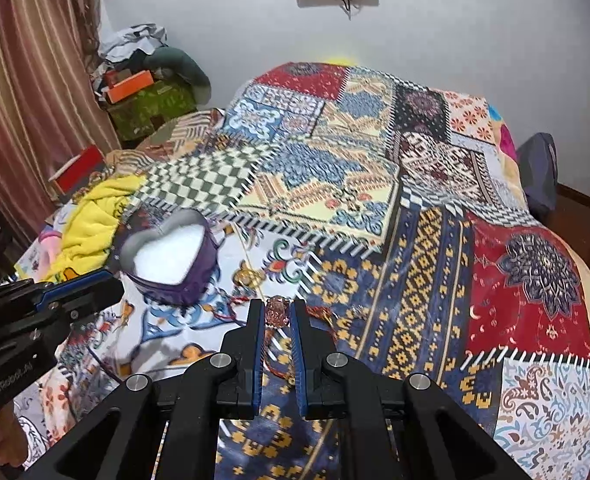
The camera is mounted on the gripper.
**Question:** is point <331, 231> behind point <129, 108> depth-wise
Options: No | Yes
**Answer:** No

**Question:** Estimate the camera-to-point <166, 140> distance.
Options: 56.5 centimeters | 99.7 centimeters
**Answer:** 99.7 centimeters

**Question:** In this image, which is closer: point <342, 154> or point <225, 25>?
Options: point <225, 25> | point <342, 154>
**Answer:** point <342, 154>

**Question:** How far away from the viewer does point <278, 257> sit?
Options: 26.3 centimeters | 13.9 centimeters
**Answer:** 26.3 centimeters

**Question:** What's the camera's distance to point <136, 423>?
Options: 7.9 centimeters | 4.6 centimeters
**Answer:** 4.6 centimeters

